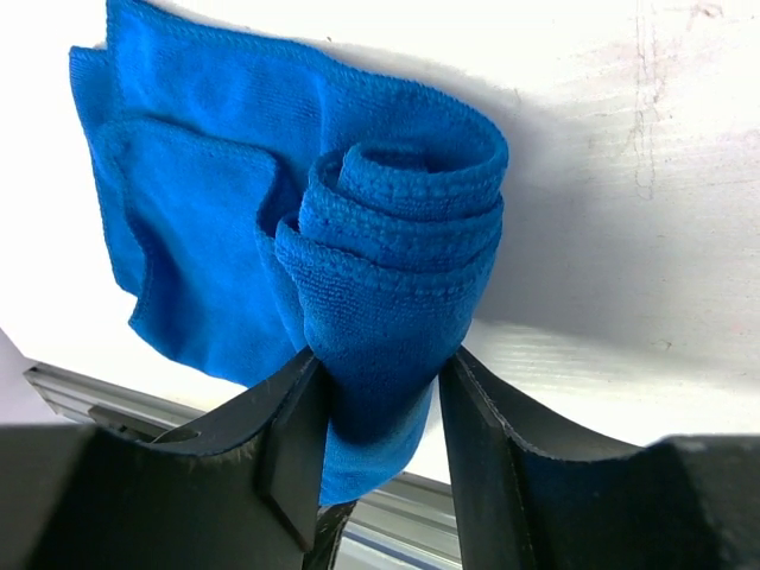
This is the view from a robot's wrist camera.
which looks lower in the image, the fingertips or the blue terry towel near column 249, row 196 the fingertips
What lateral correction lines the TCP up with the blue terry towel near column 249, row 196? left by 4.9 centimeters
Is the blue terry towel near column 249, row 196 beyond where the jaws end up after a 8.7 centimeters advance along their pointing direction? no
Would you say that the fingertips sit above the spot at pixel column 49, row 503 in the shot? yes
